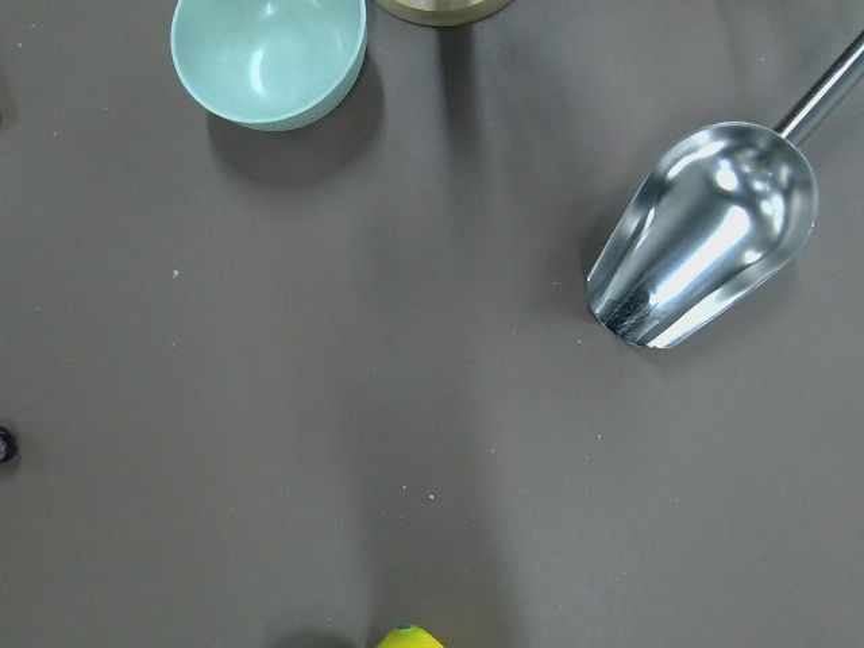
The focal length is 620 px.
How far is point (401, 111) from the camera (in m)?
0.450
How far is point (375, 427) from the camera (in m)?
0.430
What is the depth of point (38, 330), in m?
0.474
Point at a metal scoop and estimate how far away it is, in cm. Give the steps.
Pixel: (702, 236)
Opposite edges: (696, 131), (792, 257)
Apparent span = sqrt((792 - 696)^2 + (257 - 131)^2) = 158 px
Actual span: about 9.5 cm
Depth = focal length * actual span / apparent span = 620 * 9.5 / 158 = 37.3 cm
